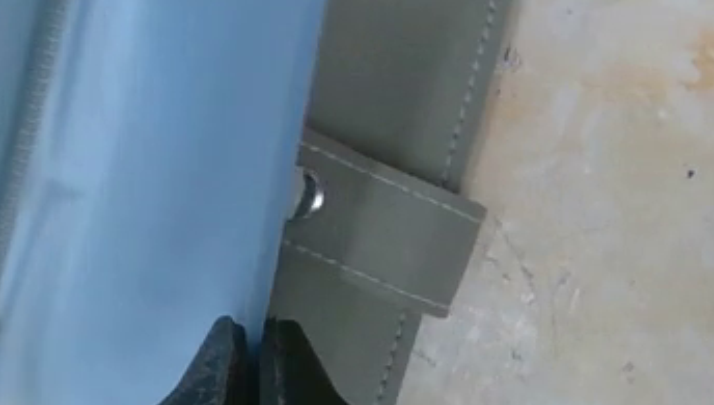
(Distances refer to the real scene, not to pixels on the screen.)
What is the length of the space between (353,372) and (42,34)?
84 millimetres

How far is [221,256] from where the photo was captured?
0.497 ft

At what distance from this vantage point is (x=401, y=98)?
16.8 cm

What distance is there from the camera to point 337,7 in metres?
0.165

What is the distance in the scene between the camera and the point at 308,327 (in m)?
0.170

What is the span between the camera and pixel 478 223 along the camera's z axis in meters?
0.171

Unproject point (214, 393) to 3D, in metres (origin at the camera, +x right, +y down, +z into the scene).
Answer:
(-0.017, 0.022, 0.105)

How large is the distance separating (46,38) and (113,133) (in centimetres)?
2.0

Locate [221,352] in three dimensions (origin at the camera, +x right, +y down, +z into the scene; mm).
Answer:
(-19, 21, 123)

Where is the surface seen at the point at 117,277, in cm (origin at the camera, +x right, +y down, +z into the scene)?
(-4.2, 1.3, 15.4)

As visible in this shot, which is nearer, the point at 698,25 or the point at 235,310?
the point at 235,310

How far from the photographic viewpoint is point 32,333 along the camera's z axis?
0.156m

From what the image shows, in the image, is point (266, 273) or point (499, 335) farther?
point (499, 335)

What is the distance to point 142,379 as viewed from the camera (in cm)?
15.5

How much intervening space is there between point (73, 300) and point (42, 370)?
1.4cm

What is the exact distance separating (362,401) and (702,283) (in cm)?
7.0

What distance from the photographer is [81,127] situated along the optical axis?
152mm

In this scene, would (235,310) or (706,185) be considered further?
(706,185)

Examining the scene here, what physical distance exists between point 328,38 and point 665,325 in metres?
0.085

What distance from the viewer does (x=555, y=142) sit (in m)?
0.172

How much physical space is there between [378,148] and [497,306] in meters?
0.038
